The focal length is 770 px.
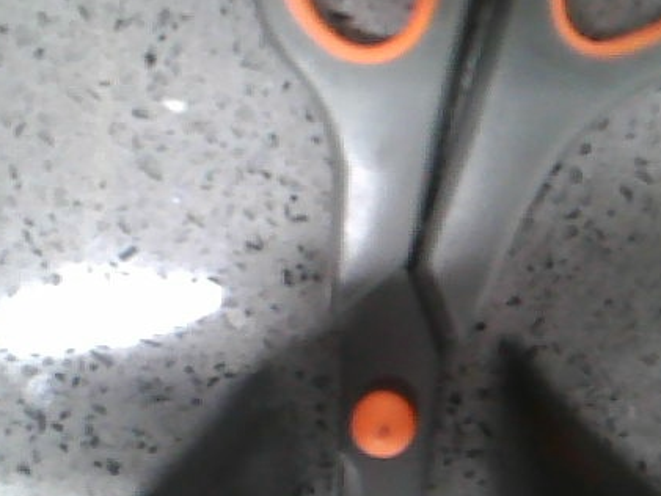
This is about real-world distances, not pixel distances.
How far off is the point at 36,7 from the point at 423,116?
0.060 meters

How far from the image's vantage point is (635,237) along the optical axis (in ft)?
0.396

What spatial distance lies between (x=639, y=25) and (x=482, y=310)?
49 millimetres

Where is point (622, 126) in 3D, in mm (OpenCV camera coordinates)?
(46, -19, 118)

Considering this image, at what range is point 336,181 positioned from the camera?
11.7cm

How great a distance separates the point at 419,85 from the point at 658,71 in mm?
35

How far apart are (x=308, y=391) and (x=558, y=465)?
0.034 metres

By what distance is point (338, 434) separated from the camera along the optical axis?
123mm

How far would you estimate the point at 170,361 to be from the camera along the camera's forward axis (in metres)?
0.126

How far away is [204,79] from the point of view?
0.119 m

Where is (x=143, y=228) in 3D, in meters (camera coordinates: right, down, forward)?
(-0.029, -0.003, 0.123)

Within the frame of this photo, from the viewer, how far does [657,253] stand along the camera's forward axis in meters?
0.121

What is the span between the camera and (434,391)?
120 mm

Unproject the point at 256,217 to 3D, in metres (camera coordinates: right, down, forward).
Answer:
(-0.012, -0.005, 0.122)

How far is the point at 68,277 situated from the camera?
124 millimetres

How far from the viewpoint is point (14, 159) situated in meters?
0.122

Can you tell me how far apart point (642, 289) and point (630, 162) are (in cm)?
2.1
